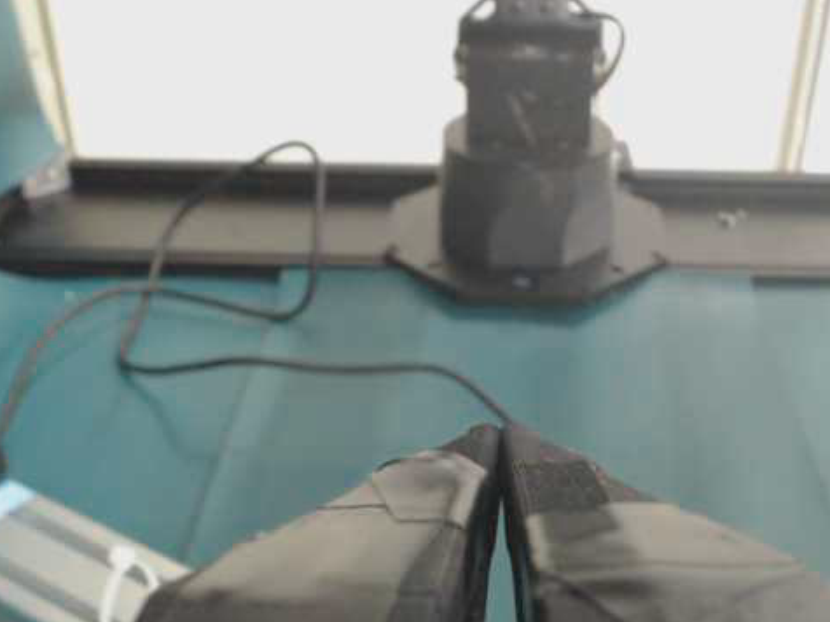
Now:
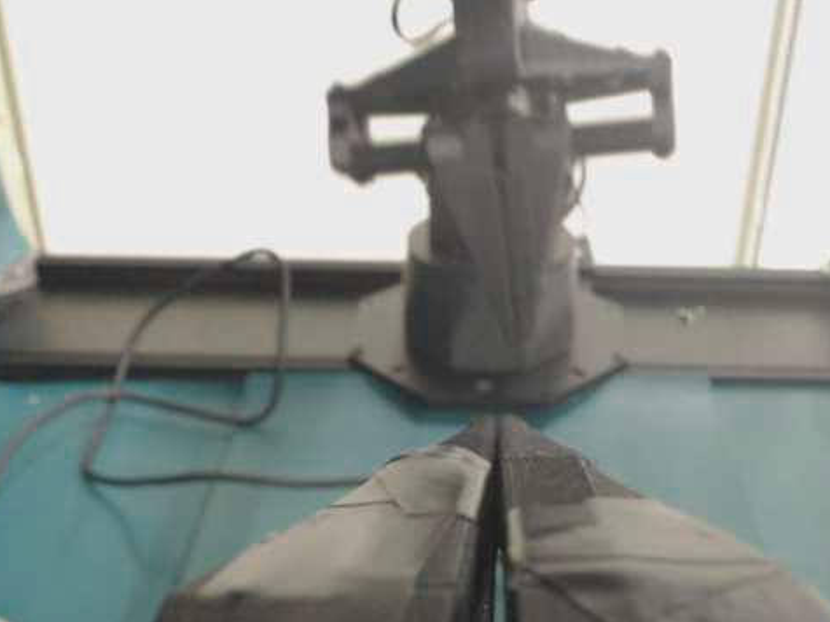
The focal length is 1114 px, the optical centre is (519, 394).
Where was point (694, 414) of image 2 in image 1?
[735, 313]
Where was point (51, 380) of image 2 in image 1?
[85, 275]
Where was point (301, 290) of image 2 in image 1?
[335, 190]
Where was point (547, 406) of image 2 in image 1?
[586, 301]
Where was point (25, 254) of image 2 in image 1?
[57, 157]
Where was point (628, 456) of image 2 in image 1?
[667, 352]
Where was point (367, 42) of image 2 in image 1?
out of view
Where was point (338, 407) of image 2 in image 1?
[373, 303]
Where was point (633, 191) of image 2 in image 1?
[671, 103]
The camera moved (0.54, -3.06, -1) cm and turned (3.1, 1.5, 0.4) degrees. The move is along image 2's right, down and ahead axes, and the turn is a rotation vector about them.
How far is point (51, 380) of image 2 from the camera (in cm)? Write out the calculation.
Match in image 1: (85, 275)
Lens distortion: small
Corrected for the turn = (85, 275) rotated by (-3.1, -1.5, -0.4) degrees = (52, 338)
Shift in y = 338 - 380 = -42 px
Pixels from centre = 338 - 394 = -56 px
Depth = (focal length * move down - pixels from centre * move ahead) / shift = (1114 * (-3.06) - (-56) * (-1)) / (-42) = (-3408.84 - 56) / (-42) = -3464.84 / (-42) = 82.5 cm
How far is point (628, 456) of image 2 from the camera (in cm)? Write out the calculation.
Match in image 1: (667, 352)
Lens distortion: small
Corrected for the turn = (667, 352) rotated by (-3.1, -1.5, -0.4) degrees = (637, 411)
Shift in y = 411 - 456 = -45 px
Pixels from centre = 411 - 394 = 17 px
Depth = (focal length * move down - pixels from centre * move ahead) / shift = (1114 * (-3.06) - 17 * (-1)) / (-45) = (-3408.84 - (-17)) / (-45) = -3391.84 / (-45) = 75.4 cm
